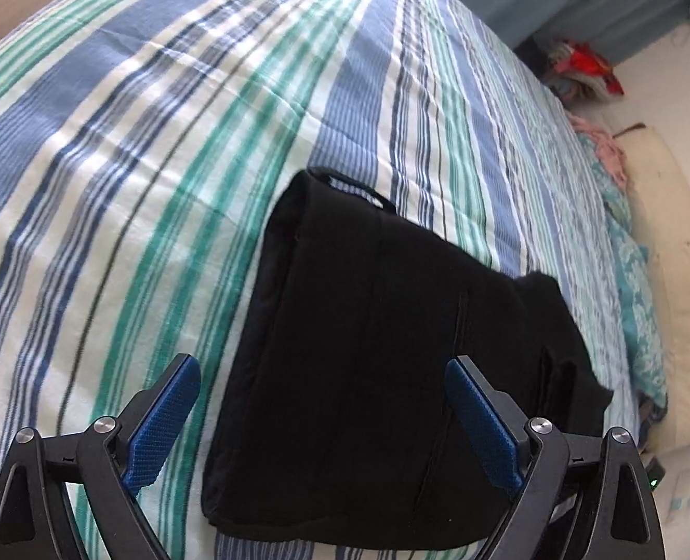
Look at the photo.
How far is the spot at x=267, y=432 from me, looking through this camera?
It's about 110 mm away.

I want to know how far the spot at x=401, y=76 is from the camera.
It's about 305 mm away.

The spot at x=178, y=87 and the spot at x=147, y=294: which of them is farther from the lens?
Farther: the spot at x=178, y=87

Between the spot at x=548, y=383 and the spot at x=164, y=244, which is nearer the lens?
Closer: the spot at x=164, y=244

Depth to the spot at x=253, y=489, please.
Depth: 101 mm.

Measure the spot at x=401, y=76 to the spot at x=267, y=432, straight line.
Approximately 358 mm.

